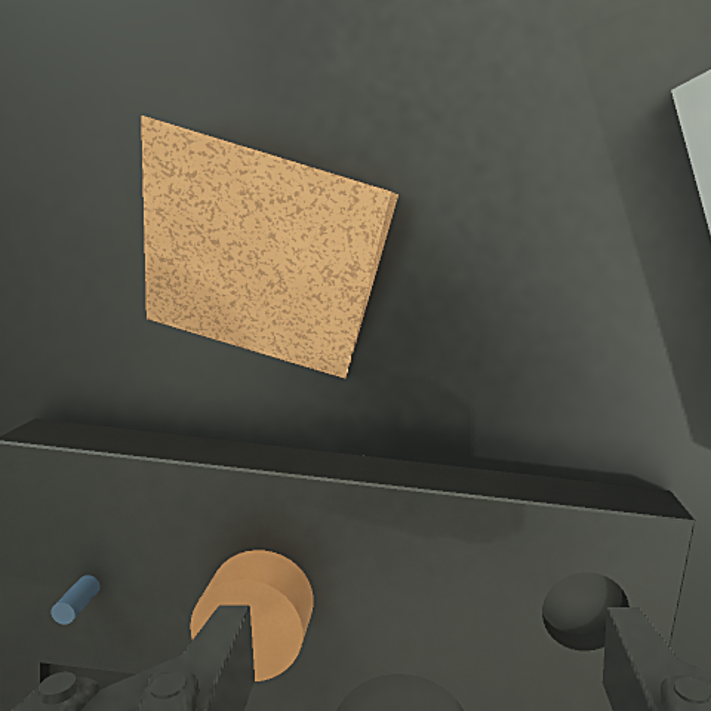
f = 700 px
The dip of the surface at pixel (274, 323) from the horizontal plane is 30°.
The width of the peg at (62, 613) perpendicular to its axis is 0.5 centimeters.
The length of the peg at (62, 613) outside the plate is 1.1 centimeters.
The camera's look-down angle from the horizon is 77°.
